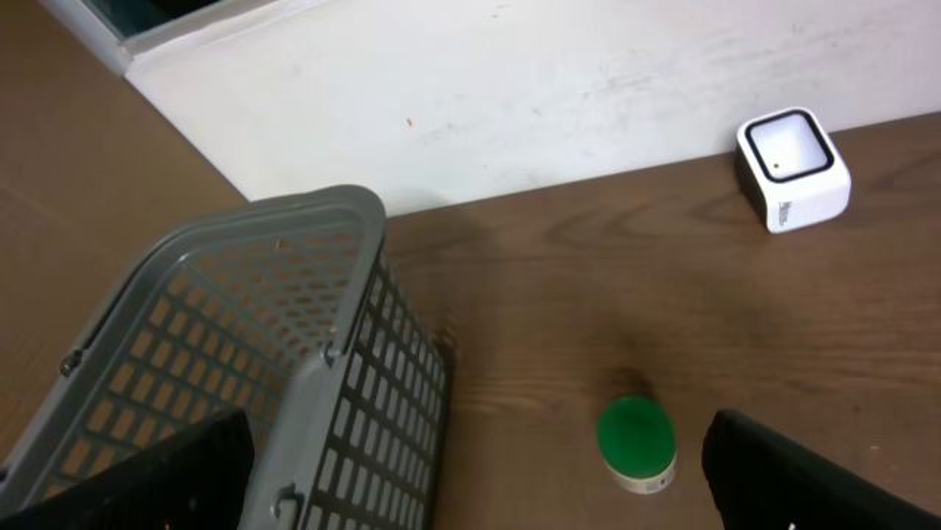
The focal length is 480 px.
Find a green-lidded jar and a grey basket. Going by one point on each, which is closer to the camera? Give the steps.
Green-lidded jar: at (635, 429), depth ≈ 41.5 cm
Grey basket: at (256, 318), depth ≈ 57.8 cm
Comparison: 41.5 < 57.8
Closer: green-lidded jar
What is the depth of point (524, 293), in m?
0.637
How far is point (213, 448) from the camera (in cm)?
8.5
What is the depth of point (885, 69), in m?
0.550
